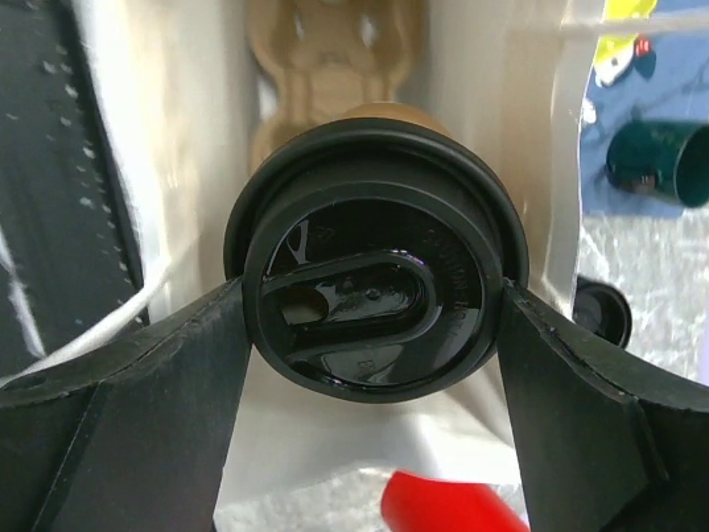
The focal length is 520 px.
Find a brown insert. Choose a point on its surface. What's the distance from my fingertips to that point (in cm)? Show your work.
Where the fingertips would meet: at (372, 291), depth: about 14.9 cm
Brown insert: at (336, 4), depth: about 37.9 cm
Ahead = object depth - fingertip depth = 37.9 - 14.9 = 23.0 cm
Right of the fingertips: about -3.5 cm
Down from the fingertips: about -18.1 cm
Total distance = sqrt(ahead^2 + right^2 + down^2) = sqrt(23.0^2 + (-3.5)^2 + (-18.1)^2) = 29.5 cm
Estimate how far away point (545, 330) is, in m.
0.104
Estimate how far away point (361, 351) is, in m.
0.146
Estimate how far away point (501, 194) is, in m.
0.138
